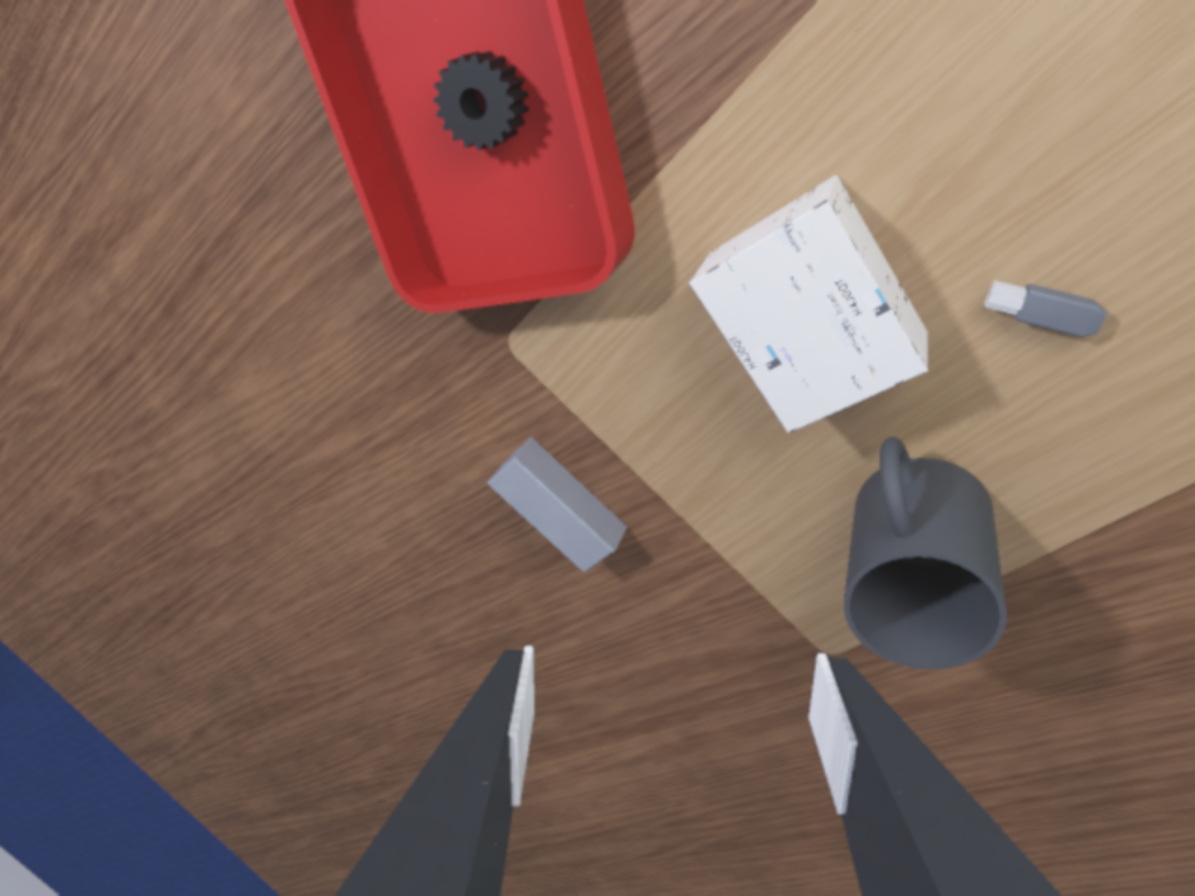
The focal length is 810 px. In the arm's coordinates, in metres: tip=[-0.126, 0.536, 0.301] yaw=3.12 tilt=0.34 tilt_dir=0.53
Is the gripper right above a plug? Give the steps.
Plug: at (1048, 308)
Where the gripper would land: (824, 231)
Gap right in the picture ≈ 0.107 m
Gap up in the picture ≈ -0.037 m
Picture right, in the arm's axes = (cos(yaw), sin(yaw)) = (cos(3.12), sin(3.12)) = (-1.000, 0.022)
Picture up, in the arm's axes = (-sin(yaw), cos(yaw)) = (-0.022, -1.000)
Move = gap right × picture right + gap up × picture up = 0.107 × (-1.000, 0.022) + (-0.037) × (-0.022, -1.000) = (-0.106, 0.039) m
Goal = tip + move = (-0.126, 0.536) + (-0.106, 0.039) = (-0.232, 0.575) m
Distance to move = √((-0.106)² + 0.039²) = 0.113 m
Lined up (within 0.02 m)? 0.113 ≥ 0.02, so no
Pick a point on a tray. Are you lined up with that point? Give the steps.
Tray: at (452, 191)
Where the gripper would land: (824, 231)
Gap right in the picture ≈ -0.210 m
Gap up in the picture ≈ -0.014 m, after correcting for the viewing angle (in raw pixels, the point is above the landing spot)
Picture right, in the arm's axes = (cos(yaw), sin(yaw)) = (cos(3.12), sin(3.12)) = (-1.000, 0.022)
Picture up, in the arm's axes = (-sin(yaw), cos(yaw)) = (-0.022, -1.000)
Move = gap right × picture right + gap up × picture up = -0.210 × (-1.000, 0.022) + (-0.014) × (-0.022, -1.000) = (0.210, 0.009) m
Goal = tip + move = (-0.126, 0.536) + (0.210, 0.009) = (0.084, 0.545) m
Distance to move = √(0.210² + 0.009²) = 0.210 m
Lined up (within 0.02 m)? 0.210 ≥ 0.02, so no
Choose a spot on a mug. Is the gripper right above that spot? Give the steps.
Mug: at (925, 590)
Where the gripper would land: (824, 231)
Gap right in the picture ≈ 0.085 m
Gap up in the picture ≈ -0.207 m
Picture right, in the arm's axes = (cos(yaw), sin(yaw)) = (cos(3.12), sin(3.12)) = (-1.000, 0.022)
Picture up, in the arm's axes = (-sin(yaw), cos(yaw)) = (-0.022, -1.000)
Move = gap right × picture right + gap up × picture up = 0.085 × (-1.000, 0.022) + (-0.207) × (-0.022, -1.000) = (-0.080, 0.209) m
Goal = tip + move = (-0.126, 0.536) + (-0.080, 0.209) = (-0.206, 0.745) m
Distance to move = √((-0.080)² + 0.209²) = 0.224 m
Lined up (within 0.02 m)? 0.224 ≥ 0.02, so no
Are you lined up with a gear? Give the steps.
Gear: at (467, 107)
Where the gripper would land: (824, 231)
Gap right in the picture ≈ -0.190 m
Gap up in the picture ≈ 0.035 m
Picture right, in the arm's axes = (cos(yaw), sin(yaw)) = (cos(3.12), sin(3.12)) = (-1.000, 0.022)
Picture up, in the arm's axes = (-sin(yaw), cos(yaw)) = (-0.022, -1.000)
Move = gap right × picture right + gap up × picture up = -0.190 × (-1.000, 0.022) + 0.035 × (-0.022, -1.000) = (0.189, -0.039) m
Goal = tip + move = (-0.126, 0.536) + (0.189, -0.039) = (0.063, 0.497) m
Distance to move = √(0.189² + (-0.039)²) = 0.193 m
Lined up (within 0.02 m)? 0.193 ≥ 0.02, so no
